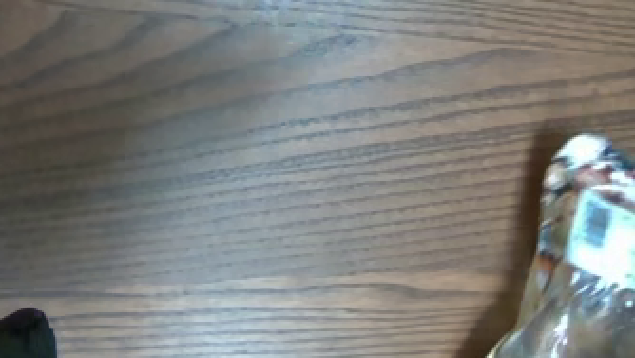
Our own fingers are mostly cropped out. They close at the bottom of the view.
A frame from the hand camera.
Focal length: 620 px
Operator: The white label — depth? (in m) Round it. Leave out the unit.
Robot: 0.31
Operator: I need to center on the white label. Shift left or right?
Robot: right
